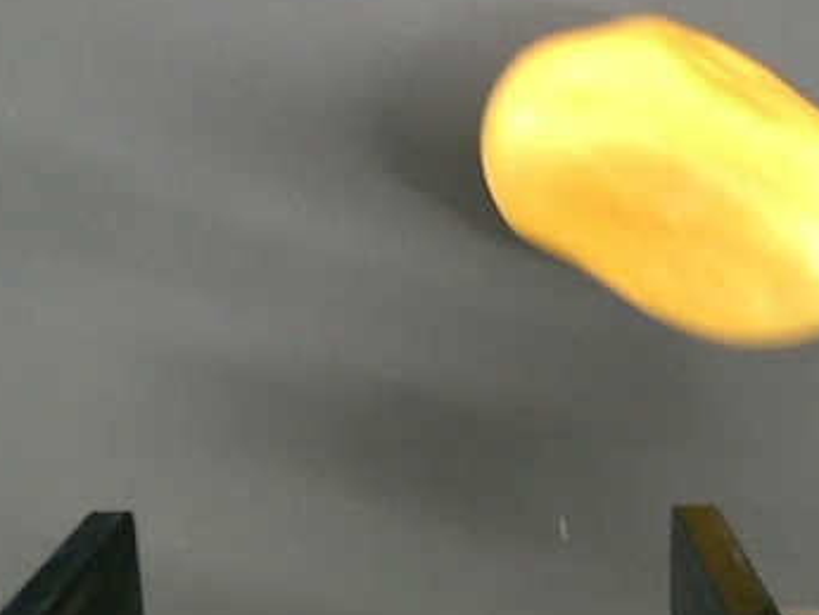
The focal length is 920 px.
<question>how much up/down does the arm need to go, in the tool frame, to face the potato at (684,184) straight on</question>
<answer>Up by 6.7 cm</answer>
